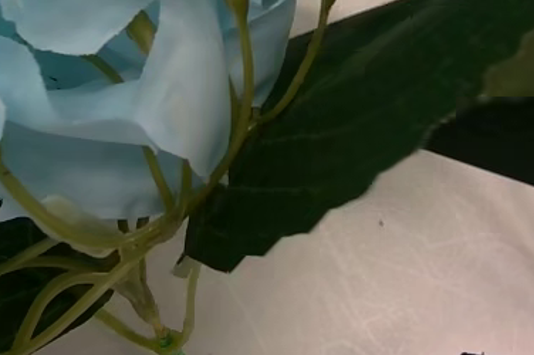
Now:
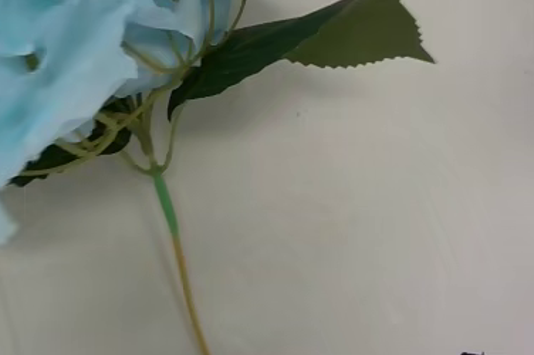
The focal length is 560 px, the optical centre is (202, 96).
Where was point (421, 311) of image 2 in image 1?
out of view
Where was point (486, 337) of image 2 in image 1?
out of view
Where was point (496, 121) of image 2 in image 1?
out of view
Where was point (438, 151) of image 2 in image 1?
out of view
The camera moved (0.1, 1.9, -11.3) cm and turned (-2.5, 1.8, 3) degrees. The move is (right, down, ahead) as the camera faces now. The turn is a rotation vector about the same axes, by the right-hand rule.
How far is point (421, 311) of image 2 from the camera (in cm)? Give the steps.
Same point in image 1: out of view, so can't triangulate
Estimated depth ≈ 32.9 cm
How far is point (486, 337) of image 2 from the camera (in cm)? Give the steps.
Same point in image 1: out of view, so can't triangulate
Estimated depth ≈ 35.8 cm
